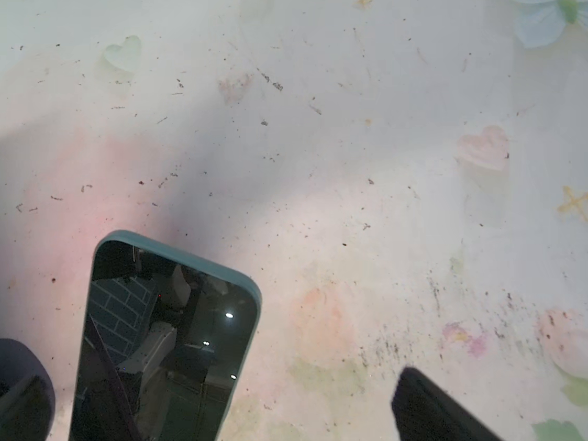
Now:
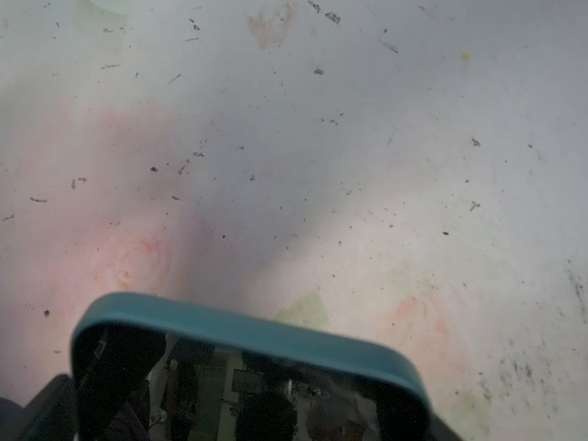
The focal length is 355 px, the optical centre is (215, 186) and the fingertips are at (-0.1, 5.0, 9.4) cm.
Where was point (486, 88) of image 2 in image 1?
[381, 144]
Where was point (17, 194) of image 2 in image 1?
[41, 193]
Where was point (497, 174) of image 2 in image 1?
[384, 205]
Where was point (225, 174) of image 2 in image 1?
[192, 190]
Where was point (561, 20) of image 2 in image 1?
[437, 101]
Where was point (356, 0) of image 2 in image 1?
[295, 75]
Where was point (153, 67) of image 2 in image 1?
[148, 110]
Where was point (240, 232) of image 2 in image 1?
[198, 232]
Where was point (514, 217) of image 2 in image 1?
[394, 237]
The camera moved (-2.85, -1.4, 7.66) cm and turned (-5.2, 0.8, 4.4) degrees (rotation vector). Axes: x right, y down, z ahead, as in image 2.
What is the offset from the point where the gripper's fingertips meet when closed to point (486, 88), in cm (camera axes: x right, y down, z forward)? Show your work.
Same point in image 1: (381, 144)
Lens distortion: small
Corrected for the turn = (381, 144) rotated by (5.2, -0.8, -4.4) degrees = (373, 99)
Disparity in x = 373 - 486 = -113 px
Pixels from centre = 373 - 215 = 158 px
Depth = (focal length * move right - pixels from centre * move ahead) / disparity = (355 * (-2.85) - 158 * 7.66) / (-113) = (-1011.75 - 1210.28) / (-113) = -2222.03 / (-113) = 19.7 cm
Right of the camera: about 15.0 cm
Down from the camera: about -5.1 cm
Offset = (right, down, depth) - fingertips = (15.0, -5.1, 19.7) - (-0.1, 5.0, 9.4) = (15.1, -10.1, 10.3) cm
Between the fingers? no
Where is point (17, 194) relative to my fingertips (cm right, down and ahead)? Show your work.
Same point in image 1: (41, 193)
Lens distortion: small
Corrected for the turn = (41, 193) rotated by (5.2, -0.8, -4.4) degrees = (35, 174)
Disparity in y = 174 - 194 = -20 px
Pixels from centre = 174 - 186 = -12 px
Depth = (focal length * move down - pixels from centre * move ahead) / disparity = (355 * (-1.4) - (-12) * 7.66) / (-20) = (-497 - (-91.92)) / (-20) = -405.08 / (-20) = 20.3 cm
Right of the camera = (x - centre x) * depth / focal length = (17 - 215) * 20.3 / 355 = -11.3 cm
Down from the camera = (y - centre y) * depth / focal length = (194 - 186) * 20.3 / 355 = 0.5 cm
Offset = (right, down, depth) - fingertips = (-11.3, 0.5, 20.3) - (-0.1, 5.0, 9.4) = (-11.2, -4.5, 10.9) cm
Between the fingers? no
